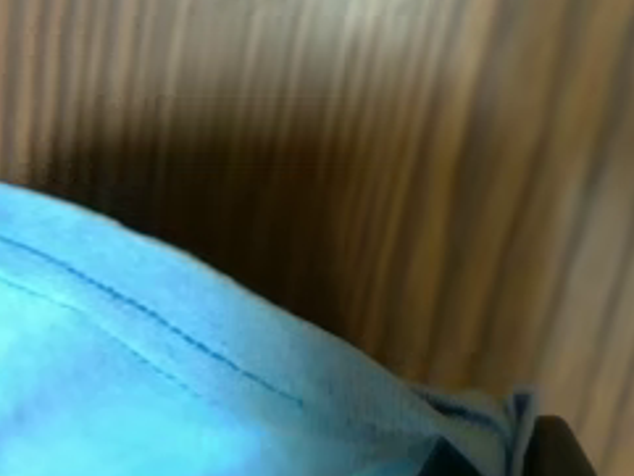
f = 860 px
the camera and the surface at (366, 209) less than 0.07 metres apart?
Nope
Can you tell if the surface at (409, 32) is closer to the camera than the surface at (411, 364)?
Yep
Tell me how far into the scene the surface at (230, 35) sits, measured from the camera. [m] No need to be exact. Reply in plain English.
The surface at (230, 35) sits about 0.16 metres away.
Is the surface at (135, 348) more distant from the camera than 0.2 metres?
Nope
What is the depth value of the surface at (380, 251)? [m] No need to be exact. Reply in plain English.
I'd estimate 0.17 metres.
What's the z-distance of the surface at (40, 132) from the camera? [m] No need to be exact. Reply in plain English.
Around 0.18 metres.
How much is the distance from the surface at (40, 132) to the surface at (135, 348)? [m] No need to be exact. Reply in plain English.
Around 0.05 metres.
